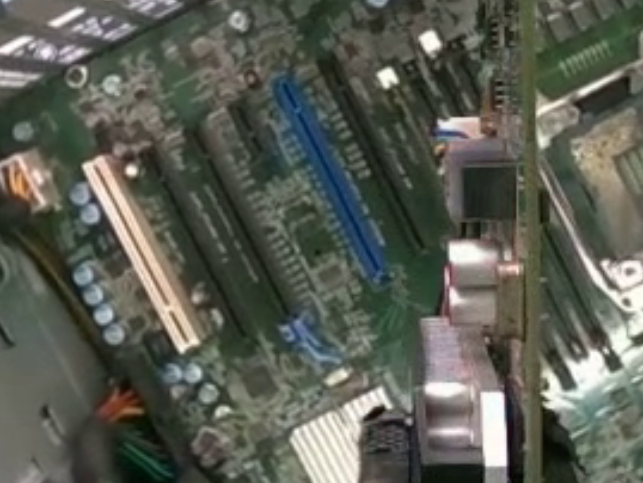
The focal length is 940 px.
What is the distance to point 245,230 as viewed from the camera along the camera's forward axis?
1.269 feet

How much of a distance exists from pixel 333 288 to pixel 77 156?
0.388 feet

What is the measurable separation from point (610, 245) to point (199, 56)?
186mm

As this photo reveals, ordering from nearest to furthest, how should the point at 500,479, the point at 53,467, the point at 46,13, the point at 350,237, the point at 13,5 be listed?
the point at 500,479 < the point at 13,5 < the point at 46,13 < the point at 53,467 < the point at 350,237

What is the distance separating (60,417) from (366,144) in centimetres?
15.3

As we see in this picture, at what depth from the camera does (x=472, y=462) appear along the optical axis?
11.6 centimetres

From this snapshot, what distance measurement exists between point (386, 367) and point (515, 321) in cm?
27.2

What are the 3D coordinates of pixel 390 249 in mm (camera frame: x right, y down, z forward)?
(29, 3, 391)

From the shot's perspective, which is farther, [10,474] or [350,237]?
[350,237]

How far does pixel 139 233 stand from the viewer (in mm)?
386

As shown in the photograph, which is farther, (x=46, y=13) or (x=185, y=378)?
(x=185, y=378)

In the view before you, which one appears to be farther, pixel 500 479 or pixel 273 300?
pixel 273 300

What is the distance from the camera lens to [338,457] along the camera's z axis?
1.301 feet

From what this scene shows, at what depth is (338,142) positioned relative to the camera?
1.268 feet

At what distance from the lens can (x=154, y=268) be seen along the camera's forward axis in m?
0.387

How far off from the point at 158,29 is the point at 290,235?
0.100 m

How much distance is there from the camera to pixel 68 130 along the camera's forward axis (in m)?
0.397

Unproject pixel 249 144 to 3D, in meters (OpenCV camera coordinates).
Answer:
(-0.028, -0.039, 0.382)

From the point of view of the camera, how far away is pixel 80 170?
398mm

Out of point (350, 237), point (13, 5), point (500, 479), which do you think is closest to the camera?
point (500, 479)

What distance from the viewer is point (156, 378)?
0.400 metres

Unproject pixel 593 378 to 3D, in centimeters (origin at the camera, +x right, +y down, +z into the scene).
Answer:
(11.4, 5.7, 39.0)

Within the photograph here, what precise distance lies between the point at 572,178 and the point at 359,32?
106 mm
